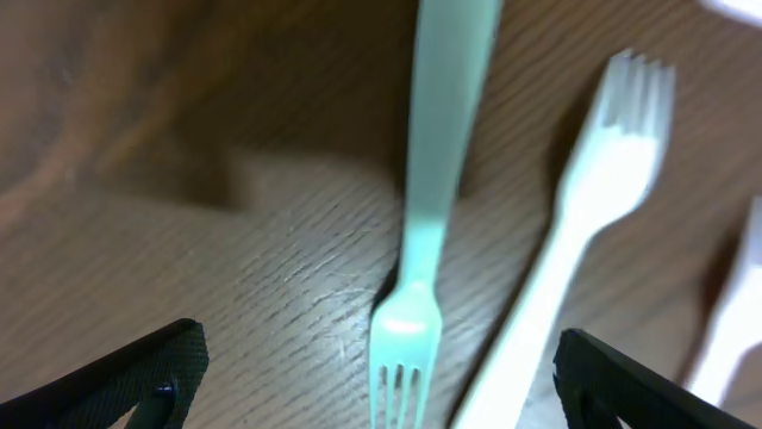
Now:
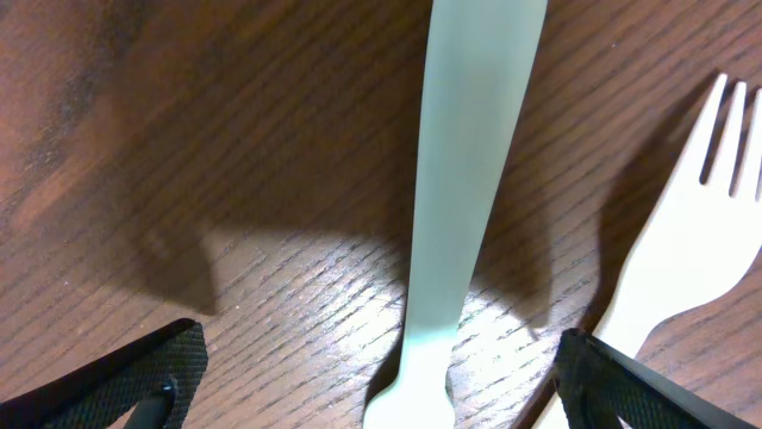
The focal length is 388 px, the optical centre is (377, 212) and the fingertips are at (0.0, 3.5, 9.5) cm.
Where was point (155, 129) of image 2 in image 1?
[213, 91]
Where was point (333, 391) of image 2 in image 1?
[346, 306]
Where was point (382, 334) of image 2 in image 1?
[384, 255]
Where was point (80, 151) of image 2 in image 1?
[153, 110]
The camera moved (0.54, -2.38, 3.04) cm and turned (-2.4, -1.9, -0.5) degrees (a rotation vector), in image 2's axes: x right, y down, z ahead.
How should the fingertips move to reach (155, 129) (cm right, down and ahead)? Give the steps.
In image 1: (213, 91)
Lens distortion: small
Corrected for the turn = (213, 91) rotated by (2.4, 1.9, 0.5) degrees = (227, 73)
Parallax in x = 227 - 155 = 72 px
Pixels from centre = 227 - 377 = -150 px
Depth = (focal length · move right - pixels from centre · move ahead) / parallax = (388 · 0.54 - (-150) · 3.04) / 72 = (209.52 - (-456)) / 72 = 665.52 / 72 = 9.2 cm
Right of the camera = (x - centre x) · depth / focal length = (155 - 377) · 9.2 / 388 = -5.3 cm
Down from the camera = (y - centre y) · depth / focal length = (129 - 212) · 9.2 / 388 = -2.0 cm
From the fingertips = (right, down, depth) - fingertips = (-5.3, -2.0, 9.2) - (0.0, 3.5, 9.5) = (-5.3, -5.5, -0.3) cm
Would closing now pinch that exact spot? no
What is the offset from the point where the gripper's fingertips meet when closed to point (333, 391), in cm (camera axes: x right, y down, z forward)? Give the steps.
In image 1: (346, 306)
Lens distortion: small
Corrected for the turn = (346, 306) rotated by (2.4, 1.9, 0.5) degrees = (358, 289)
Parallax in y = 289 - 391 = -102 px
Pixels from centre = 289 - 212 = 77 px
Depth = (focal length · move down - pixels from centre · move ahead) / parallax = (388 · (-2.38) - 77 · 3.04) / (-102) = (-923.44 - 234.08) / (-102) = -1157.52 / (-102) = 11.3 cm
Right of the camera = (x - centre x) · depth / focal length = (333 - 377) · 11.3 / 388 = -1.3 cm
Down from the camera = (y - centre y) · depth / focal length = (391 - 212) · 11.3 / 388 = 5.2 cm
From the fingertips = (right, down, depth) - fingertips = (-1.3, 5.2, 11.3) - (0.0, 3.5, 9.5) = (-1.3, 1.7, 1.8) cm
Would closing now pinch that exact spot? no
